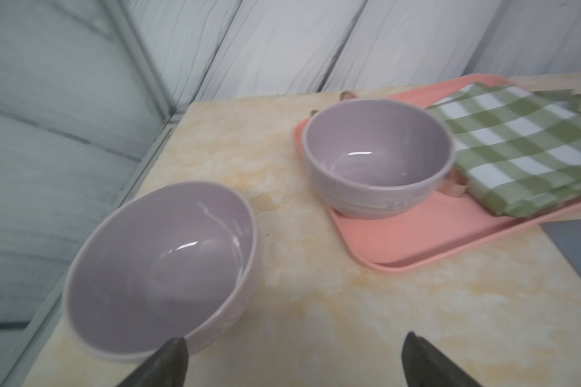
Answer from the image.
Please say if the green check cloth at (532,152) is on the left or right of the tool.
right
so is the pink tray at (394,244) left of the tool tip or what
no
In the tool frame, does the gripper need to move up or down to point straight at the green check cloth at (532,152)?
up
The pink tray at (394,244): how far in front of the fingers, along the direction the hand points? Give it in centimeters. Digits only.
9.5
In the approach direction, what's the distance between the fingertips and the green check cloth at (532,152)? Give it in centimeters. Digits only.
16.2
